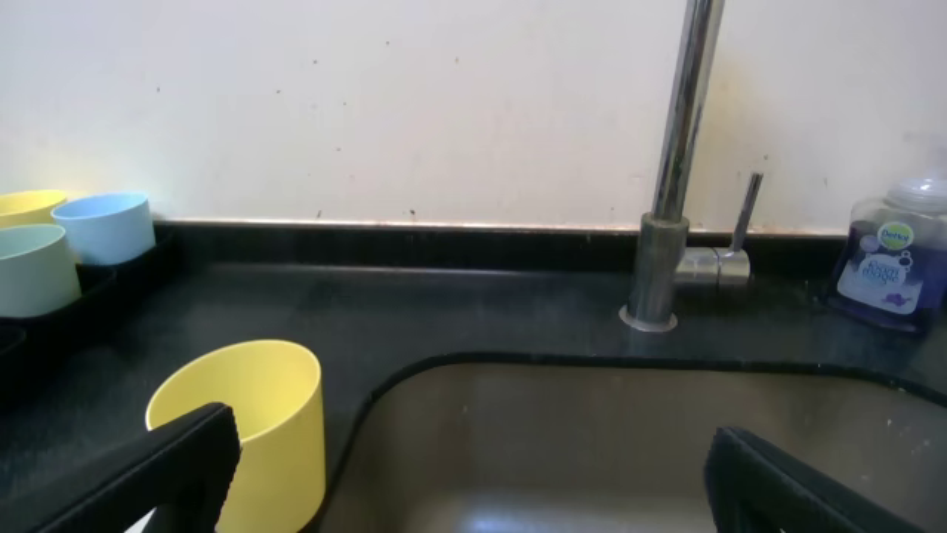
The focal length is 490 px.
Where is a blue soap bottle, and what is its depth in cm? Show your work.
Location: (895, 259)
Endpoints: (887, 193), (887, 326)
Apparent size = 326 − 193 = 133 px
Real size ≈ 12.7 cm
Distance from the camera = focal length × real size / apparent size = 490 × 12.7 / 133 = 46.8 cm
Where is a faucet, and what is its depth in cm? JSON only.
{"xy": [673, 193], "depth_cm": 40.8}
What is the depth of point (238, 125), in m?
0.507
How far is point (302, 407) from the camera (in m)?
0.232
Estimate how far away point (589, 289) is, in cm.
50.8
